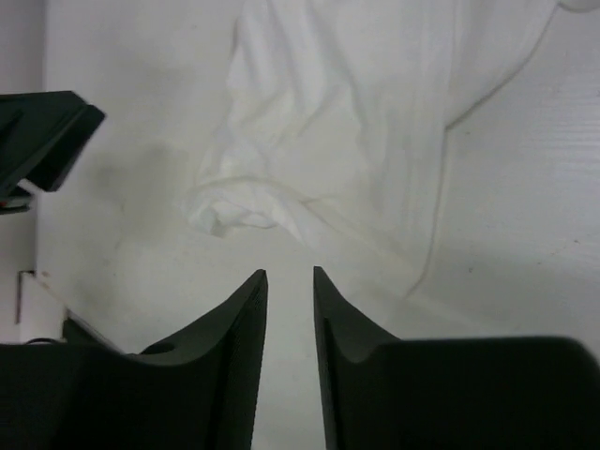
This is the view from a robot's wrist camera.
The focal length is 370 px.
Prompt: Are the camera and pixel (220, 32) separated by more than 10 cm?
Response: yes

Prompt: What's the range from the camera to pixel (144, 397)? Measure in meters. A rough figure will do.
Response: It's roughly 0.05 m from the lens.

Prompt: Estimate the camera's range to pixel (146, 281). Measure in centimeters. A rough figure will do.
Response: Around 39 cm.

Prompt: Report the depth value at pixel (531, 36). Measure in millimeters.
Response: The camera is 171 mm from pixel (531, 36).

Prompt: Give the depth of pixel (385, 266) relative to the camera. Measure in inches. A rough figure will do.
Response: 9 in from the camera.

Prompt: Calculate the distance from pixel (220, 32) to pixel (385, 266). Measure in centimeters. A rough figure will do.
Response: I'd say 25 cm.

